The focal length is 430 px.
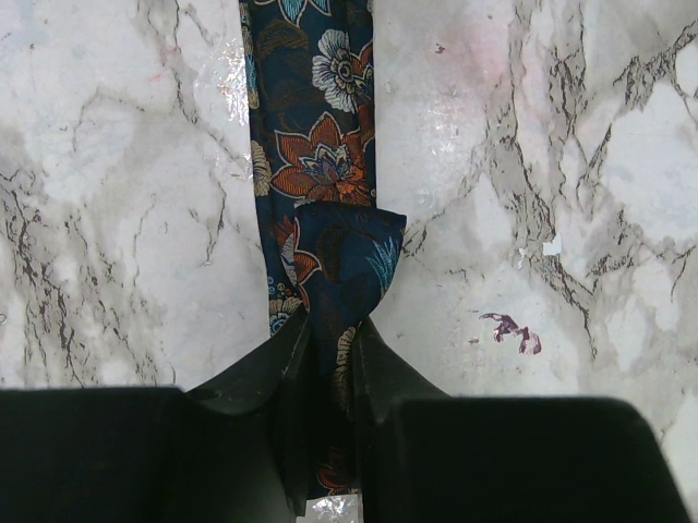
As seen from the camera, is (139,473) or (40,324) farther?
(40,324)

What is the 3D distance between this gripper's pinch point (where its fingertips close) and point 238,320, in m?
0.035

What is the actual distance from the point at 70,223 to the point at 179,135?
50mm

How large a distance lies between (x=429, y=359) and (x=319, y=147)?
0.277ft

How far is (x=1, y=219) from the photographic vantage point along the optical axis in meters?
0.149

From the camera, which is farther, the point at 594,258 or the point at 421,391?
the point at 594,258

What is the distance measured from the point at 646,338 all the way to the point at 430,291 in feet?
0.273

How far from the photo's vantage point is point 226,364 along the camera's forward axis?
154 millimetres

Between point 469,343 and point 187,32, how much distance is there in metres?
0.149

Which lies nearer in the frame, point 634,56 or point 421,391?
point 421,391

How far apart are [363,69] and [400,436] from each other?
14.1 cm

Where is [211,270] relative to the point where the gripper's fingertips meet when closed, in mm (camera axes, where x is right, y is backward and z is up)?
(-44, -3, 17)

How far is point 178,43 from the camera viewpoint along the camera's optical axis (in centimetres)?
14.7

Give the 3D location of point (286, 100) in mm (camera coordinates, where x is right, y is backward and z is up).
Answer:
(-22, -143, 56)

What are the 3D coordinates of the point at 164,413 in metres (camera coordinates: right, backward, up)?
(-0.017, -0.037, -0.013)

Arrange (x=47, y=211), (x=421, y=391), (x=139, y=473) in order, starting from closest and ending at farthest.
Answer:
(x=139, y=473), (x=421, y=391), (x=47, y=211)

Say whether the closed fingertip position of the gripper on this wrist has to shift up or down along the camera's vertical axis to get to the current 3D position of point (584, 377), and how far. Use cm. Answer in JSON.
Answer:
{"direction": "down", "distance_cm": 2.3}

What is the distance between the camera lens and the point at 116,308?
0.498ft

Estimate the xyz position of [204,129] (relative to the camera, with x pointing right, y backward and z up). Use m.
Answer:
(-0.052, -0.149, 0.048)

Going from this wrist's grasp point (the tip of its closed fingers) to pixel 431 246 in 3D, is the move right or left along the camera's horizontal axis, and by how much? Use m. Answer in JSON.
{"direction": "right", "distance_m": 0.035}

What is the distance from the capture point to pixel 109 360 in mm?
153

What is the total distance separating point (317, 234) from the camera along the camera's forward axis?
0.122m

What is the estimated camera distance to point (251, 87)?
147 millimetres

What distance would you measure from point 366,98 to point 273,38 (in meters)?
0.037

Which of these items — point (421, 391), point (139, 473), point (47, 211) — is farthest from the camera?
point (47, 211)

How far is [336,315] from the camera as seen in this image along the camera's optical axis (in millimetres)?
120

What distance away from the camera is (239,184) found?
15.0 cm
